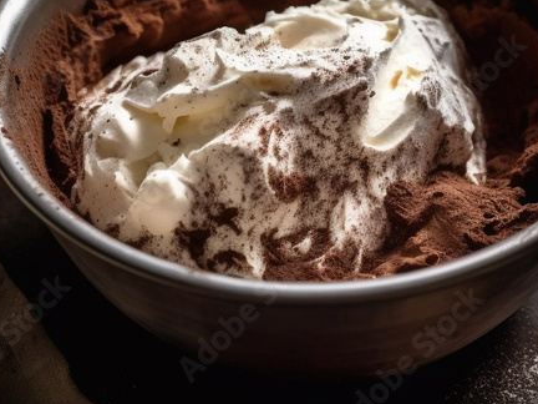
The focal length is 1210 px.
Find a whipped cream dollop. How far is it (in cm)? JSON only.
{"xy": [278, 131], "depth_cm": 37.3}
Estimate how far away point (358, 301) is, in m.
0.316
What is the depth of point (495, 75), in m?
0.437
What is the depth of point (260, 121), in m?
0.374
